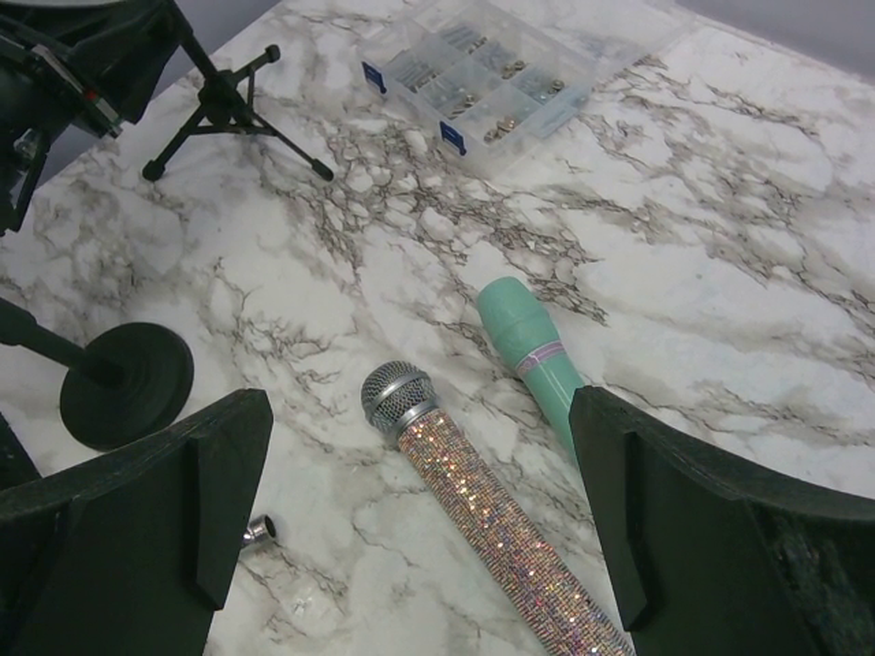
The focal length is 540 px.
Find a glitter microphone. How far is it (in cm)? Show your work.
Pixel: (399, 399)
Edges: (467, 539), (515, 503)
Size in pixels = sqrt((515 - 467)**2 + (539 - 503)**2) = 60 px
True size ~ 3.6 cm
Distance = focal length * true size / size in pixels = 540 * 3.6 / 60 = 32.4 cm
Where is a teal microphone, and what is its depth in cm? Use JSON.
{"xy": [517, 324], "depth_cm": 36.6}
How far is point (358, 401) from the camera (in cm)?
40.5
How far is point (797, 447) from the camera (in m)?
0.344
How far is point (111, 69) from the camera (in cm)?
38.0
